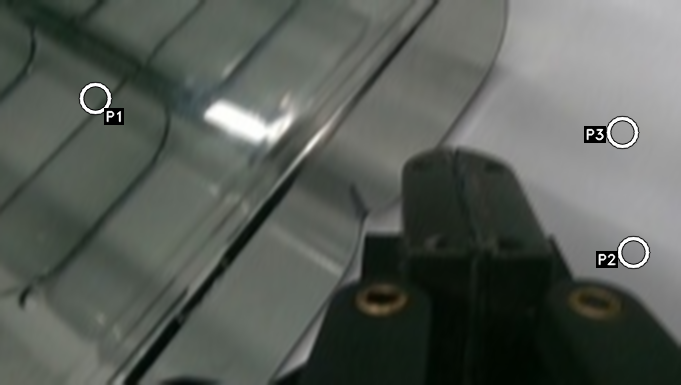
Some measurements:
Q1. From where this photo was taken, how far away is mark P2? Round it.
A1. 0.12 metres

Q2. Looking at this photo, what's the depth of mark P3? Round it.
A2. 0.14 metres

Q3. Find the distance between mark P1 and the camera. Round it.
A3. 0.18 metres

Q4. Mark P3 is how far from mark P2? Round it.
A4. 0.03 metres

